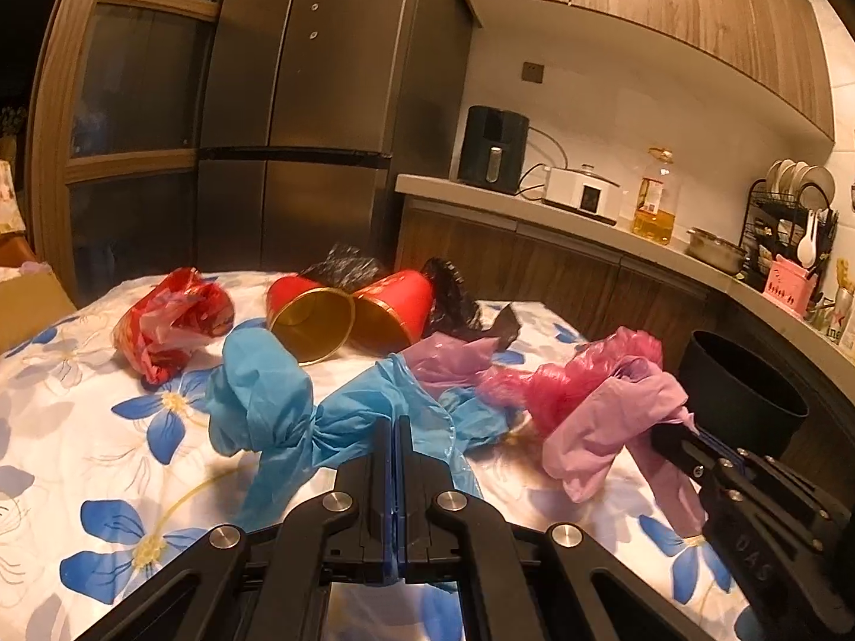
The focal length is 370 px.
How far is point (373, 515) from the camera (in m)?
0.078
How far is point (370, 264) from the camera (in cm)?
40.4
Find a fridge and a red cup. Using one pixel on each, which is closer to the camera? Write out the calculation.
Fridge: at (334, 85), depth: about 77.4 cm
Red cup: at (393, 307), depth: about 32.1 cm
Compare the depths: 32.1 < 77.4
Closer: red cup
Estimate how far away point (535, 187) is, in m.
1.192
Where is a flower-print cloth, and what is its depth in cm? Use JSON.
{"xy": [93, 438], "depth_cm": 17.1}
